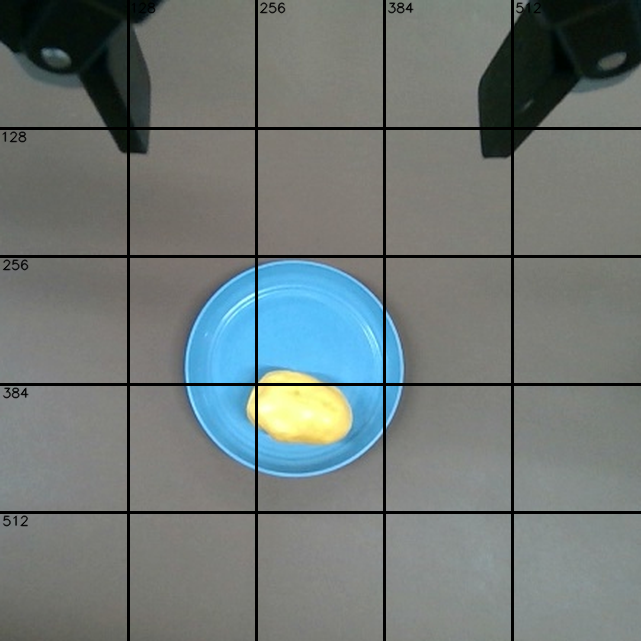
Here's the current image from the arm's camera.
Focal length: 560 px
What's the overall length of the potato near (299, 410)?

8.7 cm

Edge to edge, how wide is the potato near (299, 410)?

5.8 cm

